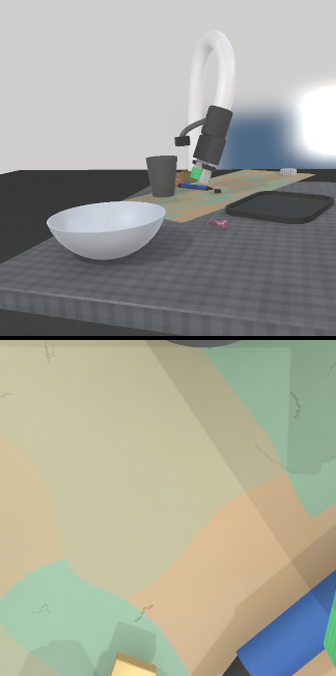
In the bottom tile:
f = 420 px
1. Question for the scene: gripper goes 0.7 centimeters ahead in its facing direction — is the marker located at (314, 607) still beyond it? Answer yes or no.
yes
2. Is the gripper lined up with the marker located at (314, 607) to within 2.5 centimeters? Answer yes or no.
no
